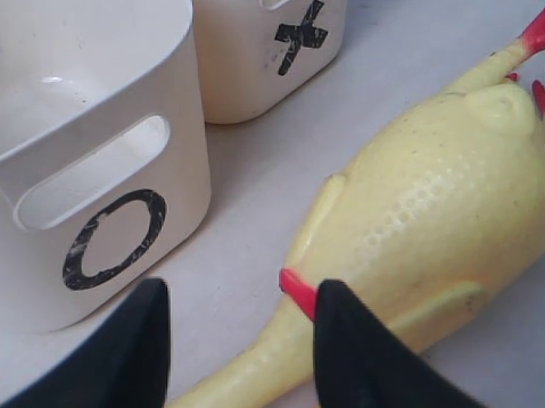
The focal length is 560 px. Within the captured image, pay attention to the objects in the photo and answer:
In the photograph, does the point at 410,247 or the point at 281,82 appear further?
the point at 281,82

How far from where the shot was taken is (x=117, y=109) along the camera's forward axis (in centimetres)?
23.2

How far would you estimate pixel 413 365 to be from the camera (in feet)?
0.284

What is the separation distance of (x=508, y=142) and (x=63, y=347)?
24.9cm

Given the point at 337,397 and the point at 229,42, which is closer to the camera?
the point at 337,397

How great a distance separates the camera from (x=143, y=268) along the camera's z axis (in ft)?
1.083

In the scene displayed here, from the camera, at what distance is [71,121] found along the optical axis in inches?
8.54

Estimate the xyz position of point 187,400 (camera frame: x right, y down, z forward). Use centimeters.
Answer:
(-3.6, 8.2, 24.0)

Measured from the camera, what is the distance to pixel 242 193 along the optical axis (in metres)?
0.376

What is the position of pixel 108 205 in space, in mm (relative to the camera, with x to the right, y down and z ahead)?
(-80, 1, 269)

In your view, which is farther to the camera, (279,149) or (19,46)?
(19,46)

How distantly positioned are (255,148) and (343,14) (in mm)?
121

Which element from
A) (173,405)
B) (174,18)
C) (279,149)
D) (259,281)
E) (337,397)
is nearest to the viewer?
(337,397)

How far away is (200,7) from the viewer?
1.057 feet

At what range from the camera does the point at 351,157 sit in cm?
39.2

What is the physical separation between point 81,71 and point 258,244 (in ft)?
0.718

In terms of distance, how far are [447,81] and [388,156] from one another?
22.9cm

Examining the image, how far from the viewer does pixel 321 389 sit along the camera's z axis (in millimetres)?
113

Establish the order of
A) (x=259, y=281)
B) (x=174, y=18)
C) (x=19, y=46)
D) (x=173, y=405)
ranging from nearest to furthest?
(x=173, y=405) → (x=174, y=18) → (x=259, y=281) → (x=19, y=46)

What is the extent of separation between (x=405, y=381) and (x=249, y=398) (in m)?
0.169

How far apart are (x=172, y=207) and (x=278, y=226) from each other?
76 mm

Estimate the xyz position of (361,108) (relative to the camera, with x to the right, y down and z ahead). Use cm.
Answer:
(6.6, -7.2, 42.2)

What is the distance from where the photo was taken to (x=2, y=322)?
12.00 inches
